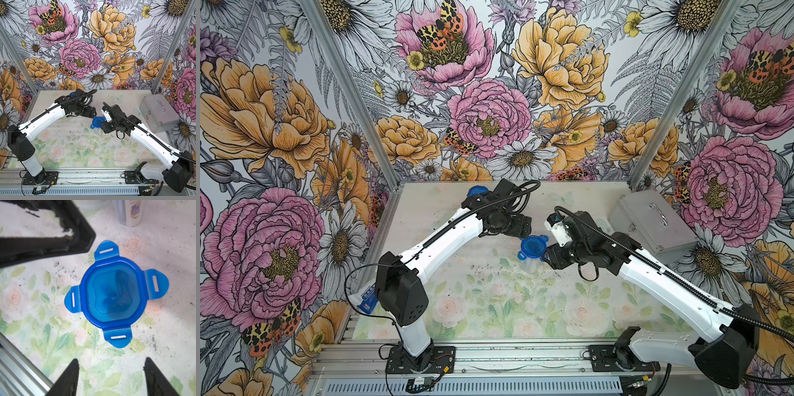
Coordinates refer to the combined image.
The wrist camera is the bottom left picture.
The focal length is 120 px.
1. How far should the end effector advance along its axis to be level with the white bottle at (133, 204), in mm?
252
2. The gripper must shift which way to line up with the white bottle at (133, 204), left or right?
right
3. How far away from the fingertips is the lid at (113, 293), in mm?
70
